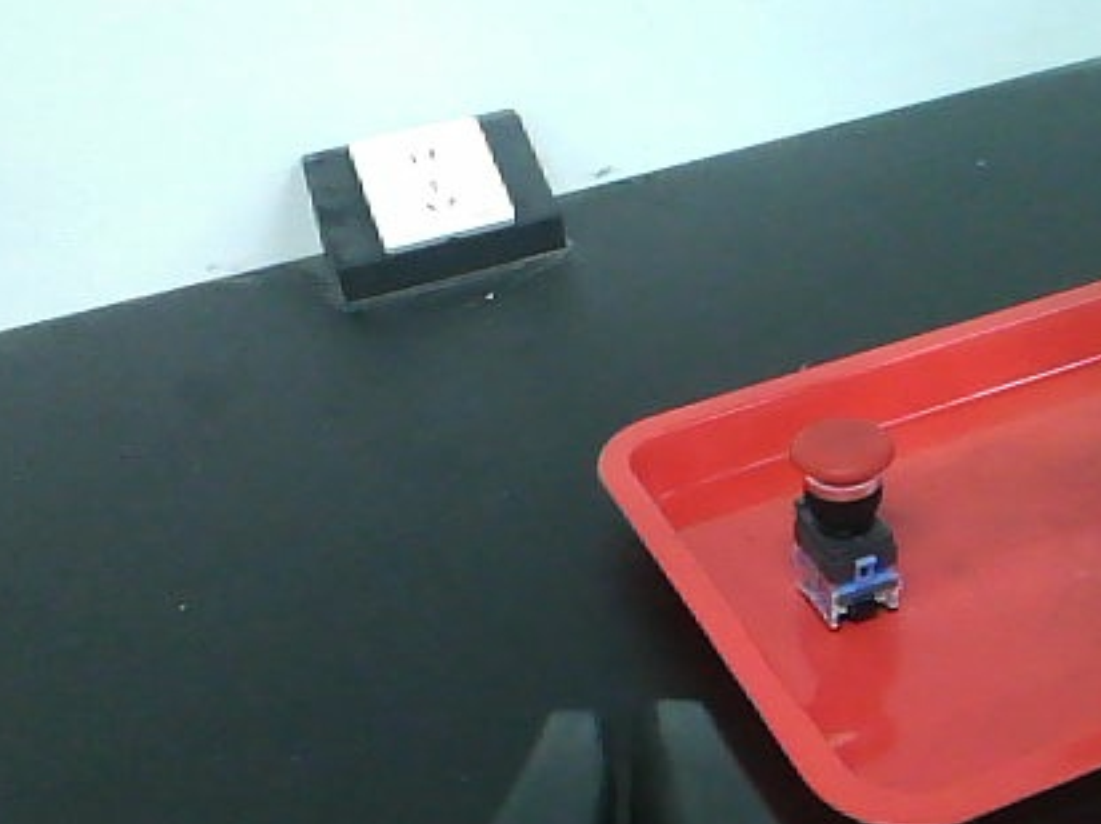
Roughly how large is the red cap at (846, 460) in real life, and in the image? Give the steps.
True span ≈ 3.6 cm
Endpoints: (793, 460), (891, 460)
Apparent span = 891 − 793 = 98 px
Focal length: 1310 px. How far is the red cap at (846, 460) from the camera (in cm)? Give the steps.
Distance = focal length × true span ÷ apparent span = 1310 × 3.6 ÷ 98 = 48.1 cm
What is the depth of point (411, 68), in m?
0.85
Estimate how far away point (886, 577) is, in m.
0.51
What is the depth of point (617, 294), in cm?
79.1
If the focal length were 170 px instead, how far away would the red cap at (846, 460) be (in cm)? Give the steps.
Distance = focal length × true span ÷ apparent span = 170 × 3.6 ÷ 98 = 6.2 cm
